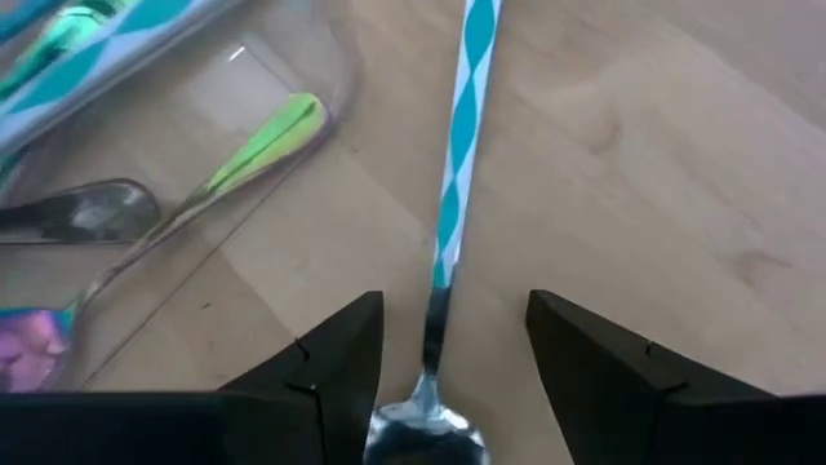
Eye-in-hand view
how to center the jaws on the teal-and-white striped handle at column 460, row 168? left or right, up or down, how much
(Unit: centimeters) Right 0.2 centimetres, up 3.2 centimetres
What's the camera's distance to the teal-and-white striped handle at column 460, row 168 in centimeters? 11.7 centimetres
